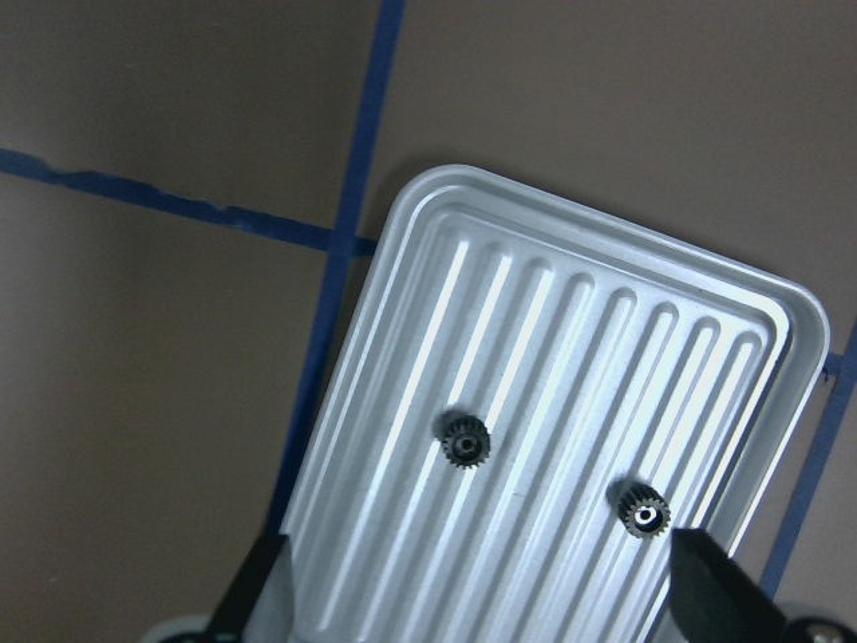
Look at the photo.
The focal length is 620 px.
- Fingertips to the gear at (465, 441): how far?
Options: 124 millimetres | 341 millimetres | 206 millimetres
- 124 millimetres
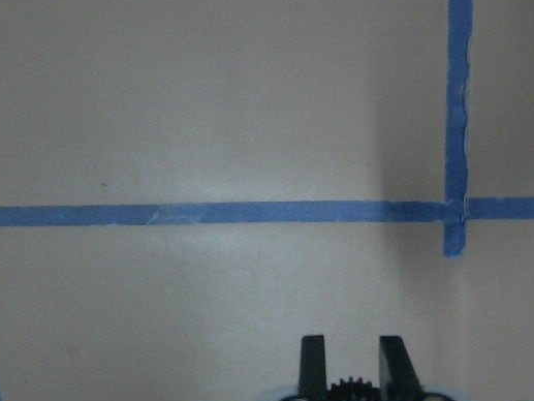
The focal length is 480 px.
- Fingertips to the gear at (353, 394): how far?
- 9 millimetres.
